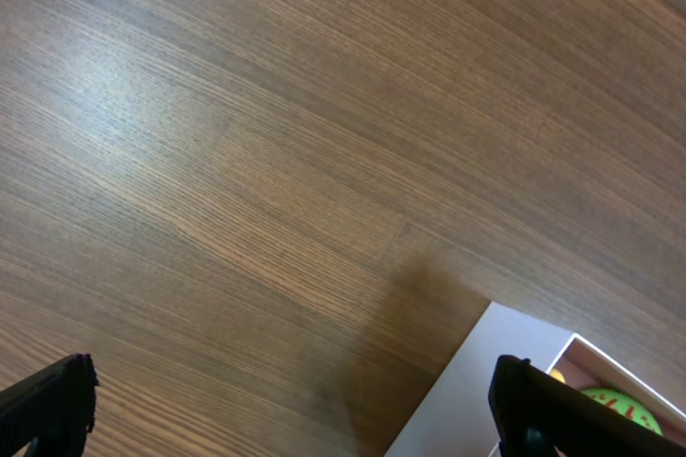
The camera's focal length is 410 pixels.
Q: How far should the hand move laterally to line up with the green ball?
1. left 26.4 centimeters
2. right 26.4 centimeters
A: 2
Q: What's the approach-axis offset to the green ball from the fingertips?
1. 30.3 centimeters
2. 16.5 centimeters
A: 2
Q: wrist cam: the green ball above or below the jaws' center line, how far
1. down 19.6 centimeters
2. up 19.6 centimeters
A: 1
